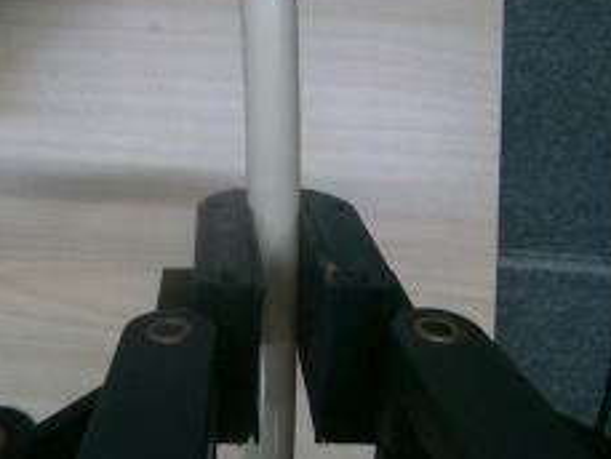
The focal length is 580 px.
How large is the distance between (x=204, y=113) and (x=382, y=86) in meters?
0.081

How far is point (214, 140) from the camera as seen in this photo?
256 millimetres

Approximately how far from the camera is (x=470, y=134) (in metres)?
0.270

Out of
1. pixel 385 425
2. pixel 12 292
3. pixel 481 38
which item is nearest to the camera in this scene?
pixel 385 425

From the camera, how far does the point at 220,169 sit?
0.840ft

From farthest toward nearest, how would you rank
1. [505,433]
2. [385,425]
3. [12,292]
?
[12,292] → [385,425] → [505,433]

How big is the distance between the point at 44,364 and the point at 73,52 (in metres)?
0.141

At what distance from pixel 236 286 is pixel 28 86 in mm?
219

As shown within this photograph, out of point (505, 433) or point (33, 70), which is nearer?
point (505, 433)

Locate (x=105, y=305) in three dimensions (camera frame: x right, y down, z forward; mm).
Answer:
(-89, 34, 249)

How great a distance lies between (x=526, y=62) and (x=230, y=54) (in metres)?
0.813

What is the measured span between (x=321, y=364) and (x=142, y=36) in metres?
0.215

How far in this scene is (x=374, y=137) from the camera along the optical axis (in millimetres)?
265

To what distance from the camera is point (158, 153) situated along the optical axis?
253mm

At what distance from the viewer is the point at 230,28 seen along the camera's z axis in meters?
0.257

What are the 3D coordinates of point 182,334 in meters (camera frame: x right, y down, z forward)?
(-0.015, 0.013, 0.069)

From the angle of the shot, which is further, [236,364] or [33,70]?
[33,70]

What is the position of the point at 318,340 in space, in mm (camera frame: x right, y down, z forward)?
(1, 15, 83)

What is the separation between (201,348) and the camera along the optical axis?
2.63 inches

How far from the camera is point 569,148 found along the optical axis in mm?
961

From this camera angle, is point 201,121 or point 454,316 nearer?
point 454,316

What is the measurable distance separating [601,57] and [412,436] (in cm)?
104.4

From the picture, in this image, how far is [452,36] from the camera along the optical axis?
0.270 m
